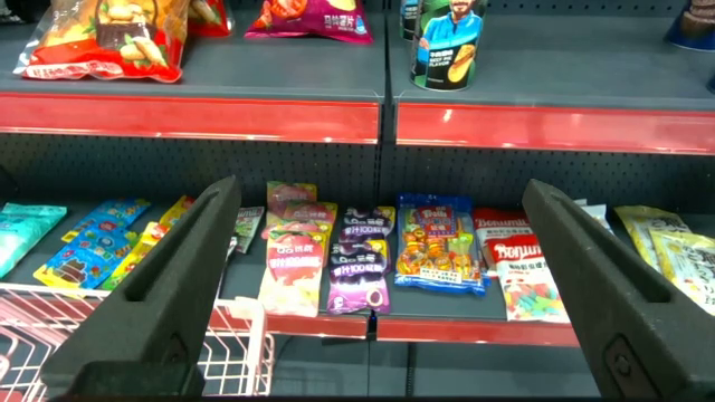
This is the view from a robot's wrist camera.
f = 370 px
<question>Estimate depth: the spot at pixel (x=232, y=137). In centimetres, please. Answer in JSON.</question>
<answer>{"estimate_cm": 37.8}</answer>
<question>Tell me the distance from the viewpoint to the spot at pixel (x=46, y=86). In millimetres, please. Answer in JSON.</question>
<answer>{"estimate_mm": 389}</answer>
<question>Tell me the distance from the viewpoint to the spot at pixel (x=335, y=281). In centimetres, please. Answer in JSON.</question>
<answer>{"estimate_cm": 67.2}</answer>
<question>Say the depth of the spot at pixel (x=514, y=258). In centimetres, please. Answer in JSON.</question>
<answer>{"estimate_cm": 68.8}</answer>
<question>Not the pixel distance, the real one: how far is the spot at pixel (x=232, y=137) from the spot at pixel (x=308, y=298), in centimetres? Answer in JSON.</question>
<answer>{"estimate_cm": 36.2}</answer>
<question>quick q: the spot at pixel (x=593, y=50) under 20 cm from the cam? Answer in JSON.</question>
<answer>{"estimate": false}</answer>
